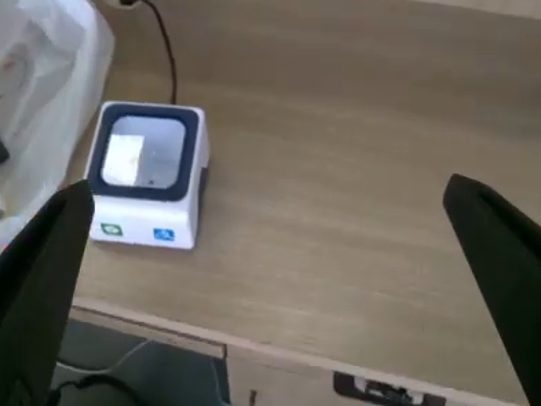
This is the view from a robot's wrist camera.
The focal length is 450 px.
Operator: depth from camera for the surface at column 443, row 348
A. 1.988 metres
B. 0.332 metres
C. 0.603 metres
D. 1.095 metres
Robot: B. 0.332 metres
Operator: depth from camera for the surface at column 464, row 33
A. 0.321 metres
B. 0.531 metres
Robot: B. 0.531 metres
Operator: depth from camera for the surface at column 203, row 25
A. 1.053 metres
B. 0.508 metres
Robot: B. 0.508 metres
Operator: depth from camera for the surface at column 344, row 225
A. 0.380 metres
B. 0.241 metres
C. 0.600 metres
Robot: A. 0.380 metres
Operator: depth from camera for the surface at column 428, row 120
A. 0.454 metres
B. 0.253 metres
Robot: A. 0.454 metres
Operator: depth from camera for the surface at column 87, row 359
A. 1.421 metres
B. 0.643 metres
C. 0.956 metres
Robot: C. 0.956 metres
Operator: At what distance from the camera does the surface at column 499, row 354 appear?
A. 0.157 metres
B. 0.074 metres
C. 0.707 metres
D. 0.333 metres
Robot: D. 0.333 metres
